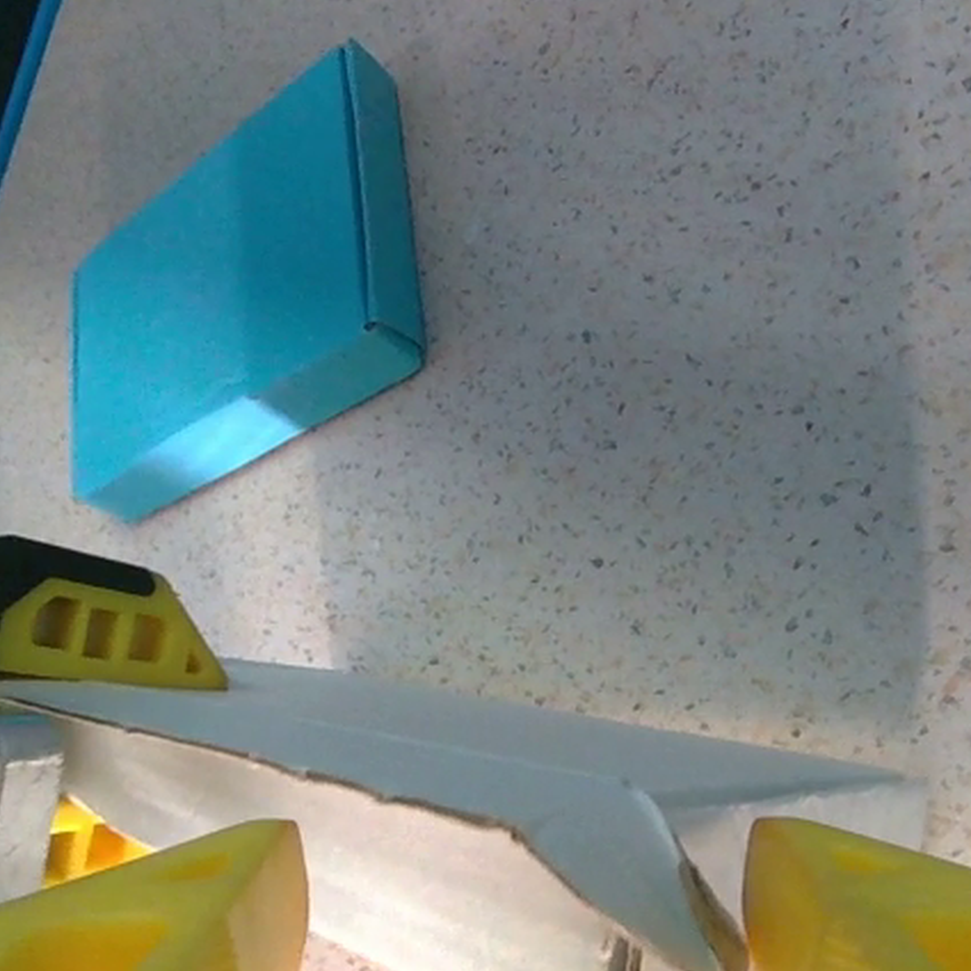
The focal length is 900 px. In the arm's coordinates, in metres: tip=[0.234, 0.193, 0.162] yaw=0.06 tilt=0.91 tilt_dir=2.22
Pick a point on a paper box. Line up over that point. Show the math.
Paper box: pixel (540, 864)
Going straight down, the gripper lands at: (524, 864)
Gap right in the image ≈ 0.003 m
Gap up in the image ≈ 0.001 m
Image right, in the arm's axes = (cos(yaw), sin(yaw)) = (cos(0.06), sin(0.06)) = (0.998, 0.060)
Image up, in the arm's axes = (-sin(yaw), cos(yaw)) = (-0.060, 0.998)
Move = gap right × image right + gap up × image up = 0.003 × (0.998, 0.060) + 0.001 × (-0.060, 0.998) = (0.003, 0.001) m
Target = tip + move = (0.234, 0.193) + (0.003, 0.001) = (0.237, 0.194) m
Distance to move = √(0.003² + 0.001²) = 0.003 m
Lined up to begin with (within 0.02 m)? 0.003 < 0.02, so yes
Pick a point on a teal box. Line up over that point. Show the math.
Teal box: pixel (250, 305)
Going straight down, the gripper lands at: (524, 864)
Gap right in the image ≈ -0.213 m
Gap up in the image ≈ 0.187 m
Image right, in the arm's axes = (cos(yaw), sin(yaw)) = (cos(0.06), sin(0.06)) = (0.998, 0.060)
Image up, in the arm's axes = (-sin(yaw), cos(yaw)) = (-0.060, 0.998)
Move = gap right × image right + gap up × image up = -0.213 × (0.998, 0.060) + 0.187 × (-0.060, 0.998) = (-0.224, 0.174) m
Target = tip + move = (0.234, 0.193) + (-0.224, 0.174) = (0.010, 0.367) m
Distance to move = √((-0.224)² + 0.174²) = 0.284 m
Lined up to begin with (within 0.02 m)? 0.284 ≥ 0.02, so no
